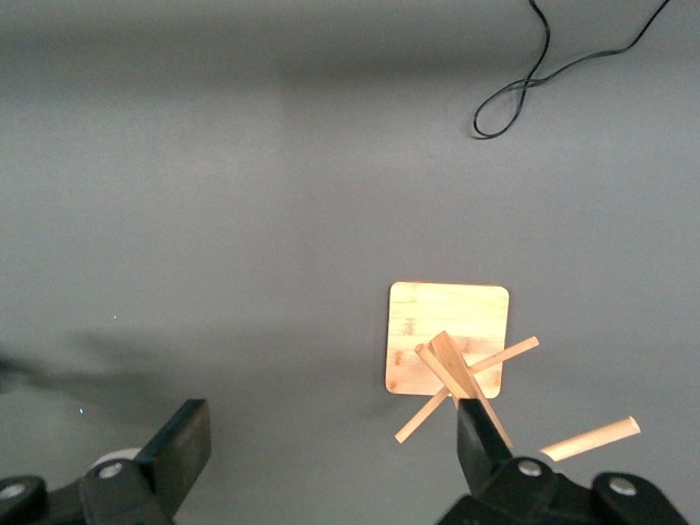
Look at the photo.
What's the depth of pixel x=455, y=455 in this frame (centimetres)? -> approximately 61.6 centimetres
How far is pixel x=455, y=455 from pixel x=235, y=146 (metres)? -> approximately 0.539 metres
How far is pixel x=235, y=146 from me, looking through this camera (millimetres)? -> approximately 570 millimetres
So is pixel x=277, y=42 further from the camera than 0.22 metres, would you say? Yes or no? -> yes
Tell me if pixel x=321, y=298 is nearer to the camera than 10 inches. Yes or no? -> no
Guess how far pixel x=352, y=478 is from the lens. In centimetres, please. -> approximately 62.9 centimetres
